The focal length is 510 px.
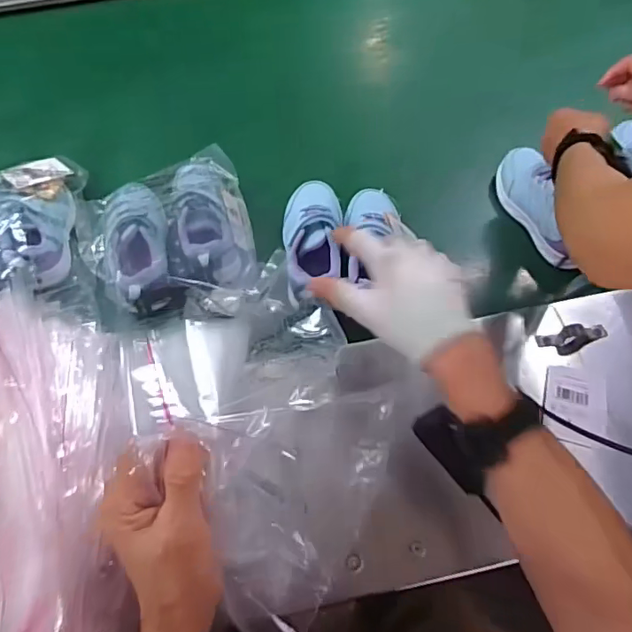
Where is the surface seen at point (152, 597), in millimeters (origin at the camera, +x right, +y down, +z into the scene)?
(-93, 159, 289)

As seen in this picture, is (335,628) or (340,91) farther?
(340,91)

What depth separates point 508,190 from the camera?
673 mm

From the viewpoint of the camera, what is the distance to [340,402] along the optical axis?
1.733ft

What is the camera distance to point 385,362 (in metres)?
0.54

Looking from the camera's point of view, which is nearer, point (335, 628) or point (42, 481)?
point (42, 481)

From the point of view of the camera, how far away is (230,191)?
665mm

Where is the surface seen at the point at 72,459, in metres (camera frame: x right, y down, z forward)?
(-0.159, 0.094, 0.328)

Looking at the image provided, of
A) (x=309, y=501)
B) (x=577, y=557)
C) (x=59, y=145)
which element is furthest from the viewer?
(x=59, y=145)

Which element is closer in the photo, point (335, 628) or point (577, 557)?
point (577, 557)

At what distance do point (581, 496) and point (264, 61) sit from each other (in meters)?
0.93

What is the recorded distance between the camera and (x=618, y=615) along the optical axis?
1.092 ft

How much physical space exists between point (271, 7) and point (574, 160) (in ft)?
2.37

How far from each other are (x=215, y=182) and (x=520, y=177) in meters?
0.39

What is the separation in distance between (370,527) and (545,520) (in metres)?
0.17

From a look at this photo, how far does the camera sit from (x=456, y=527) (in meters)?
0.59

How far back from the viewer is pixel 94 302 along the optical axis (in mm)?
618

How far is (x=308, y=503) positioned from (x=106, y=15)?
917 mm

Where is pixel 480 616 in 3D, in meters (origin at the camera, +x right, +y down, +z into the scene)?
(0.184, 0.337, 0.590)

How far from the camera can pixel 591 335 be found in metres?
0.57

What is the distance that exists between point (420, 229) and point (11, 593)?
3.102 feet

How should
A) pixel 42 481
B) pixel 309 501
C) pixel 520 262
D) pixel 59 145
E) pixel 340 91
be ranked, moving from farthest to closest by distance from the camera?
pixel 340 91 > pixel 59 145 > pixel 520 262 > pixel 309 501 > pixel 42 481

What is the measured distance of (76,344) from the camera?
377mm
